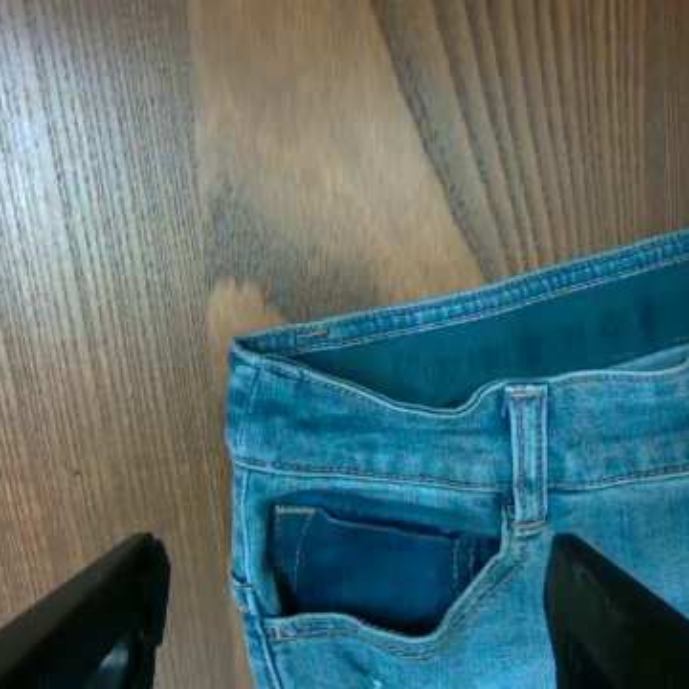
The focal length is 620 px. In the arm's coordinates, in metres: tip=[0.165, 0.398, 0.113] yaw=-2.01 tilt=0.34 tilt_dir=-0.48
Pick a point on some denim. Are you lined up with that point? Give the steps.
Denim: at (563, 400)
Spot straight below the gripper: (352, 407)
Offset right in the image ≈ 0.069 m
Offset up in the image ≈ 0.003 m
Image right, in the arm's axes = (cos(yaw), sin(yaw)) = (cos(-2.01), sin(-2.01)) = (-0.425, -0.905)
Image up, in the arm's axes = (-sin(yaw), cos(yaw)) = (0.905, -0.425)
Move = offset right × image right + offset up × image up = 0.069 × (-0.425, -0.905) + 0.003 × (0.905, -0.425) = (-0.027, -0.064) m
Goal = tip + move = (0.165, 0.398) + (-0.027, -0.064) = (0.138, 0.334) m
Distance to move = √((-0.027)² + (-0.064)²) = 0.069 m
Lined up (within 0.02 m)? 0.069 ≥ 0.02, so no
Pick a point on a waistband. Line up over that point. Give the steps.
Waistband: at (368, 391)
Spot straight below the gripper: (352, 407)
Offset right in the image ≈ 0.005 m
Offset up in the image ≈ 0.006 m
Image right, in the arm's axes = (cos(yaw), sin(yaw)) = (cos(-2.01), sin(-2.01)) = (-0.425, -0.905)
Image up, in the arm's axes = (-sin(yaw), cos(yaw)) = (0.905, -0.425)
Move = offset right × image right + offset up × image up = 0.005 × (-0.425, -0.905) + 0.006 × (0.905, -0.425) = (0.003, -0.007) m
Goal = tip + move = (0.165, 0.398) + (0.003, -0.007) = (0.168, 0.391) m
Distance to move = √(0.003² + (-0.007)²) = 0.008 m
Lined up already (within 0.02 m)? 0.008 < 0.02, so yes
